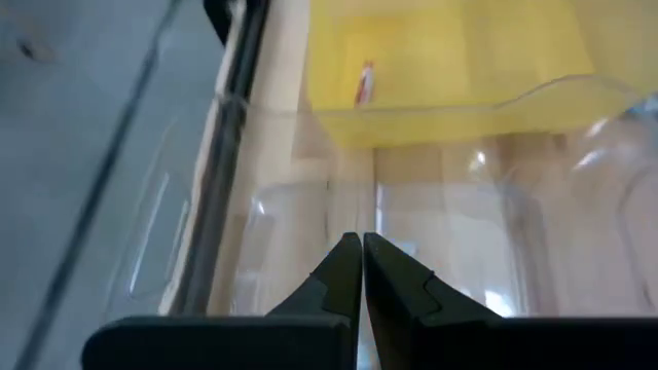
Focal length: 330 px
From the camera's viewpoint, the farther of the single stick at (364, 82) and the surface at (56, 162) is the surface at (56, 162).
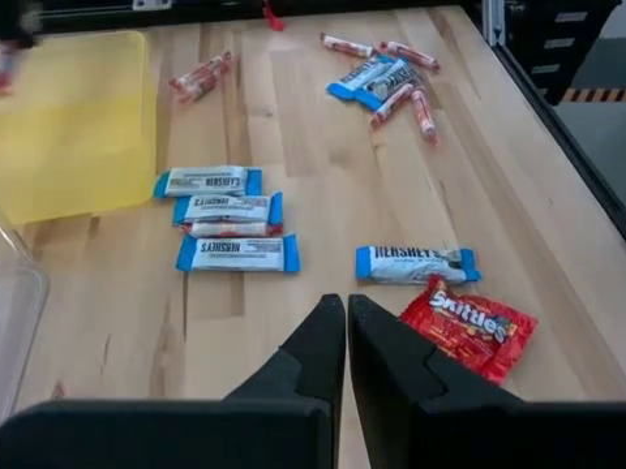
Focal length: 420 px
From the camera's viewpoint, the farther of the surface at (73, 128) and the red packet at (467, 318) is the surface at (73, 128).
